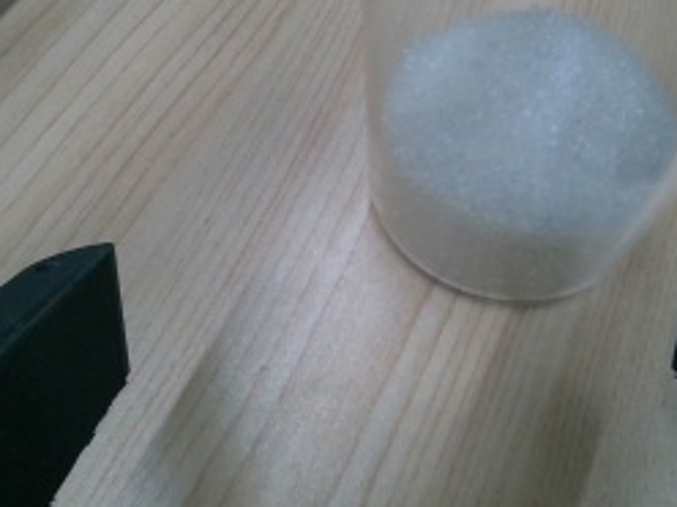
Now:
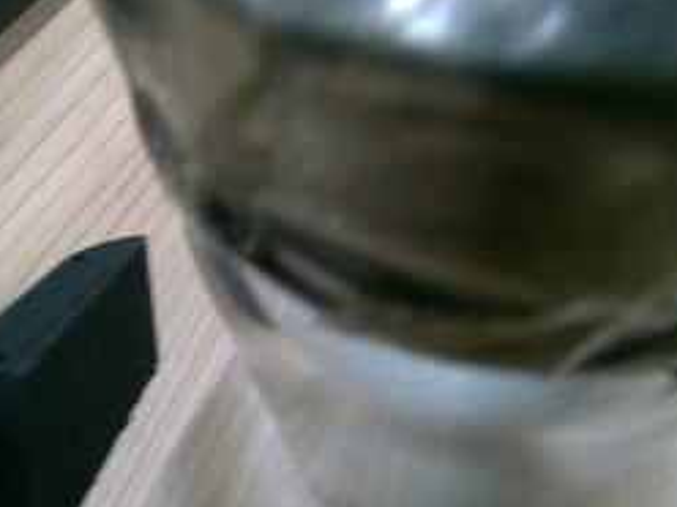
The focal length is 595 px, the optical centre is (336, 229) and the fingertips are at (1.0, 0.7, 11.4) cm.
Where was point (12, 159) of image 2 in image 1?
[114, 0]
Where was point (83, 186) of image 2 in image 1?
[181, 24]
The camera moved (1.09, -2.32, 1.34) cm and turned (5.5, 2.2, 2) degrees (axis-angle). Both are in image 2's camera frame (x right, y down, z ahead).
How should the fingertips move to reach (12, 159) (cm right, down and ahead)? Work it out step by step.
Same point in image 1: (114, 0)
Lens distortion: small
Corrected for the turn = (114, 0) rotated by (-5.5, -2.2, -2) degrees = (88, 69)
Shift in y = 69 − 159 = -90 px
Pixels from centre = 69 − 229 = -160 px
Depth = (focal length × move down − pixels from centre × move ahead) / shift = (595 × (-2.32) − (-160) × 1.34) / (-90) = (-1380.4 − (-214.4)) / (-90) = -1166 / (-90) = 13.0 cm
Right of the camera = (x − centre x) × depth / focal length = (12 − 336) × 13.0 / 595 = -7.1 cm
Down from the camera = (y − centre y) × depth / focal length = (159 − 229) × 13.0 / 595 = -1.5 cm
Offset = (right, down, depth) − fingertips = (-7.1, -1.5, 13.0) − (1.0, 0.7, 11.4) = (-8.1, -2.2, 1.6) cm
Between the fingers? no
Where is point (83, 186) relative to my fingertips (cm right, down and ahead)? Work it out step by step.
Same point in image 1: (181, 24)
Lens distortion: small
Corrected for the turn = (181, 24) rotated by (-5.5, -2.2, -2) degrees = (155, 90)
Shift in y = 90 − 186 = -96 px
Pixels from centre = 90 − 229 = -139 px
Depth = (focal length × move down − pixels from centre × move ahead) / shift = (595 × (-2.32) − (-139) × 1.34) / (-96) = (-1380.4 − (-186.26)) / (-96) = -1194.14 / (-96) = 12.4 cm
Right of the camera = (x − centre x) × depth / focal length = (83 − 336) × 12.4 / 595 = -5.3 cm
Down from the camera = (y − centre y) × depth / focal length = (186 − 229) × 12.4 / 595 = -0.9 cm
Offset = (right, down, depth) − fingertips = (-5.3, -0.9, 12.4) − (1.0, 0.7, 11.4) = (-6.3, -1.6, 1.0) cm
Between the fingers? no
